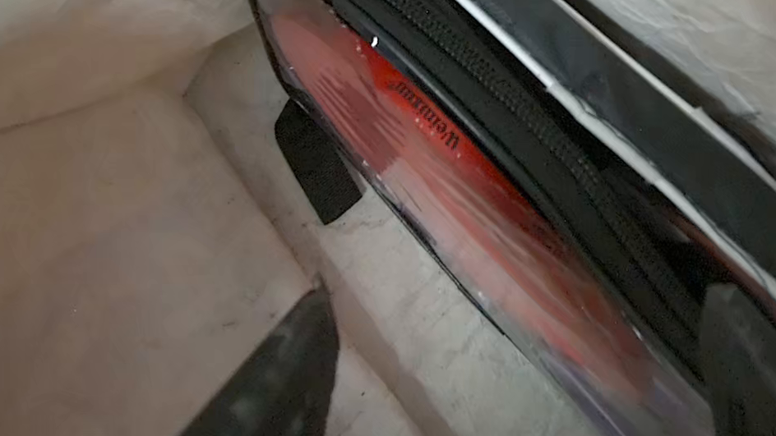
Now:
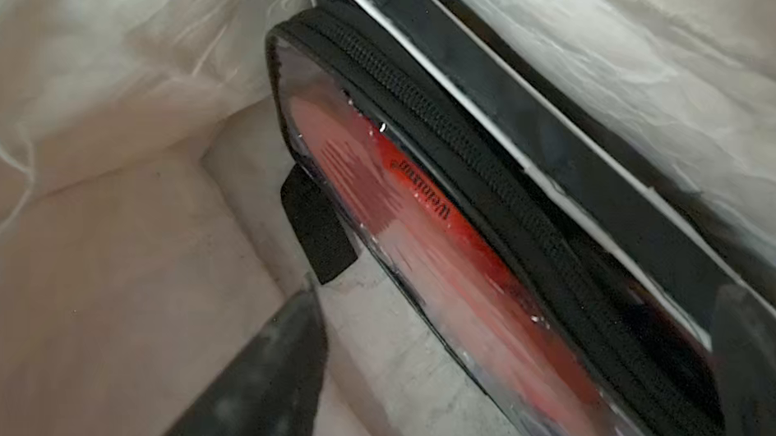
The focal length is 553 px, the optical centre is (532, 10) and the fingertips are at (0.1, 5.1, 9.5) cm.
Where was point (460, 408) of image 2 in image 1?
[476, 348]
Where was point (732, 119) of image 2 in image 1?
out of view
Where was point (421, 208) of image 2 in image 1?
[424, 134]
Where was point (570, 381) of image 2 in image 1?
[600, 320]
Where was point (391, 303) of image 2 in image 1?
[399, 242]
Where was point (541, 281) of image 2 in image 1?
[570, 214]
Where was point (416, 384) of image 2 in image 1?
[428, 325]
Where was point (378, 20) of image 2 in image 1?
out of view
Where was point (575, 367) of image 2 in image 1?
[604, 307]
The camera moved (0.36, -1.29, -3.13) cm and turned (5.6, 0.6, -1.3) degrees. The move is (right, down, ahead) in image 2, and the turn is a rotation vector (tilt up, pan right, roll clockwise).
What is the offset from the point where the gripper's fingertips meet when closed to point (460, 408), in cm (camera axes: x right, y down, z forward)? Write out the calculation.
Same point in image 1: (476, 348)
Lens distortion: small, but non-square pixels can throw off triangulation
Estimated depth ≈ 26.7 cm
Right of the camera ≈ -3.4 cm
Down from the camera ≈ 18.0 cm
Offset = (right, down, depth) - fingertips = (-3.4, 18.0, 26.7) - (0.1, 5.1, 9.5) = (-3.5, 12.9, 17.2) cm
Between the fingers? no
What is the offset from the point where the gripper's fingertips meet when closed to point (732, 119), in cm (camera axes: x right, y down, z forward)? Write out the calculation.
Same point in image 1: out of view, so can't triangulate
Estimated depth ≈ 13.4 cm
Right of the camera ≈ 4.9 cm
Down from the camera ≈ 2.5 cm
Offset = (right, down, depth) - fingertips = (4.9, 2.5, 13.4) - (0.1, 5.1, 9.5) = (4.8, -2.6, 3.9) cm
Between the fingers? no
